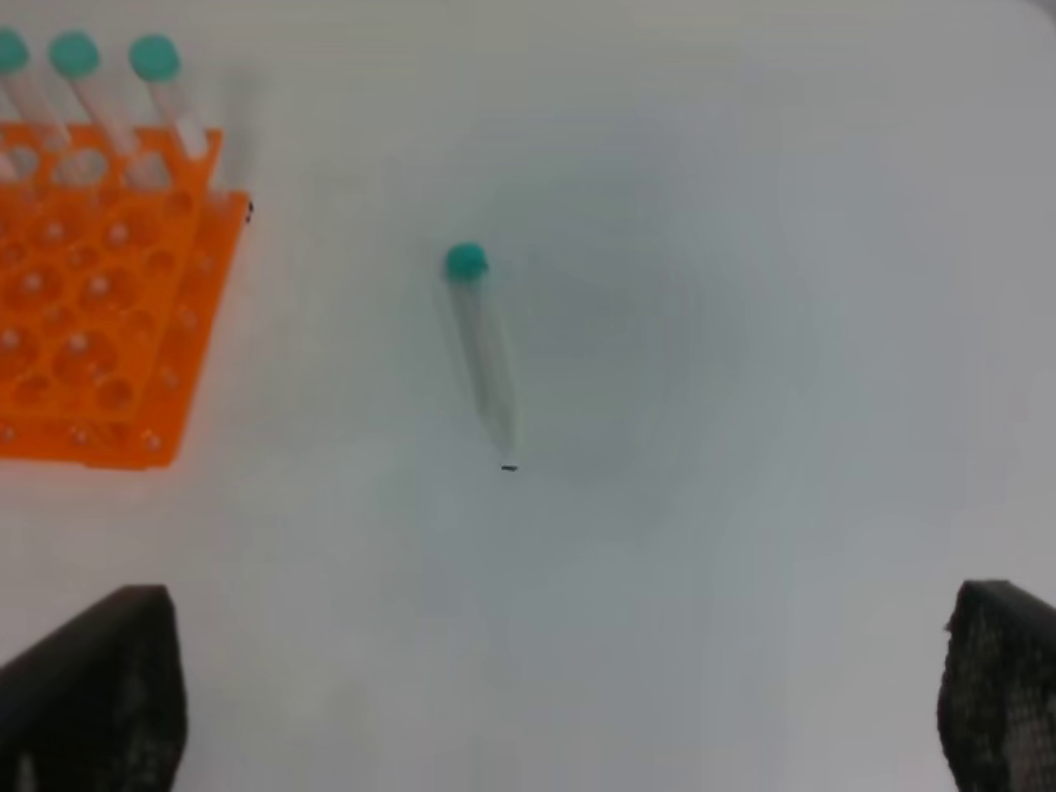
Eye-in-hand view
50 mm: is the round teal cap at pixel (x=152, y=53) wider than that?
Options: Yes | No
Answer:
No
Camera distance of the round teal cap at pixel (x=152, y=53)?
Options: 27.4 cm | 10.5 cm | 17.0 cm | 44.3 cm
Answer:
44.3 cm
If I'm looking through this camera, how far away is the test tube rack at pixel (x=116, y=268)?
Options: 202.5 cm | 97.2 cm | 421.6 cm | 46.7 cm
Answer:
46.7 cm
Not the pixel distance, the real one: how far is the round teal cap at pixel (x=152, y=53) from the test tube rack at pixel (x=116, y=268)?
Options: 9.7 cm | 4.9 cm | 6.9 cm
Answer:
9.7 cm
